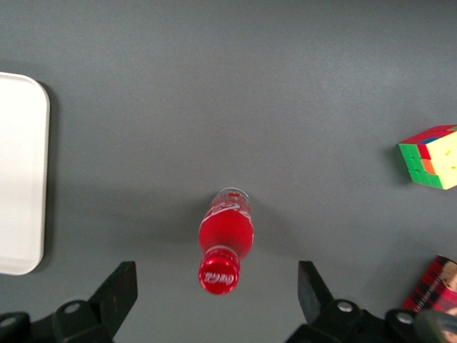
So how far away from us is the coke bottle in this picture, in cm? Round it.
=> 23cm
